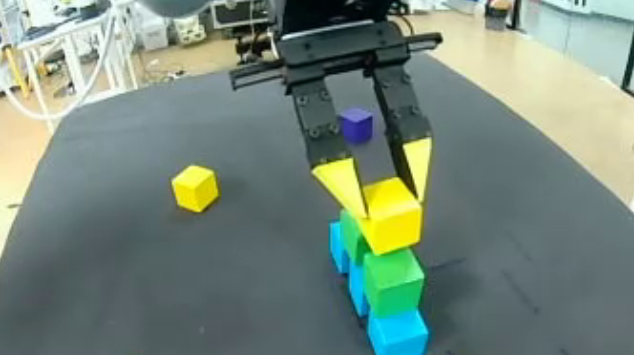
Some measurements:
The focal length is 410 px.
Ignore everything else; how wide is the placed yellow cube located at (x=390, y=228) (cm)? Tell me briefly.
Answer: It measures about 3.7 cm.
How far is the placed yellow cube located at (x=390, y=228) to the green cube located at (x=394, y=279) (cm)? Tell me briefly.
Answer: They're about 3.0 cm apart.
